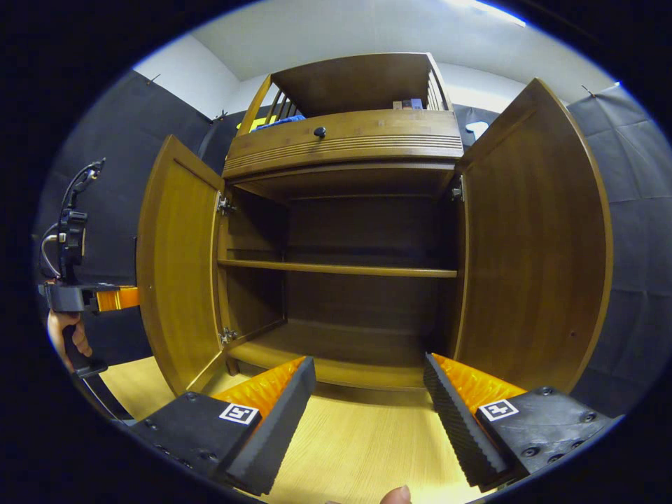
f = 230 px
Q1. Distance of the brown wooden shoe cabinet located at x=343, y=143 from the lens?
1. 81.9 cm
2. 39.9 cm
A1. 2

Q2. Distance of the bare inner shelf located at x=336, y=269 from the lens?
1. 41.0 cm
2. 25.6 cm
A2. 1

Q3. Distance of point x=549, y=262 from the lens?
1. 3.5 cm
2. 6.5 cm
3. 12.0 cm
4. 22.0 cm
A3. 3

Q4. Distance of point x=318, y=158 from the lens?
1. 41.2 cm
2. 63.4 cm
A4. 1

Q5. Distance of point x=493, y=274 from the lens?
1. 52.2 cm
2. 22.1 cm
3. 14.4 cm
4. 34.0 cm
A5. 2

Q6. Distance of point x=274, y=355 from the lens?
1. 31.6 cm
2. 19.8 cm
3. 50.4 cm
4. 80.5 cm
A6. 3

